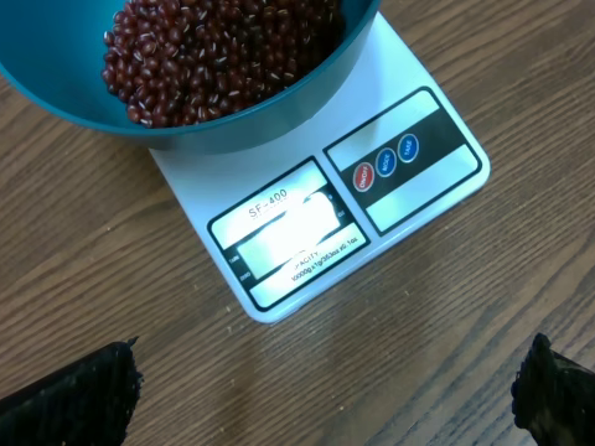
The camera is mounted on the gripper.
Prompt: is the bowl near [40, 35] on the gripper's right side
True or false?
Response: false

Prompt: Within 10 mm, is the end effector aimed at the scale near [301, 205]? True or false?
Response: false

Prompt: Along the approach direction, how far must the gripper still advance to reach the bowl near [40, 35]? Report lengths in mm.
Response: 122 mm along the approach axis.

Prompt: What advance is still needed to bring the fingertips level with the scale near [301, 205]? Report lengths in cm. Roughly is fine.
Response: Around 12 cm to go.

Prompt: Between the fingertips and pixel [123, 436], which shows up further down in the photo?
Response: Pixel [123, 436] is further down in the photo.

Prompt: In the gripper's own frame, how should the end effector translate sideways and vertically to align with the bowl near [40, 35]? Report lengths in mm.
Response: The gripper should go 129 mm left and 70 mm up.

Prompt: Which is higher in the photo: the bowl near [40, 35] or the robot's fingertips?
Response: The bowl near [40, 35] is higher in the photo.

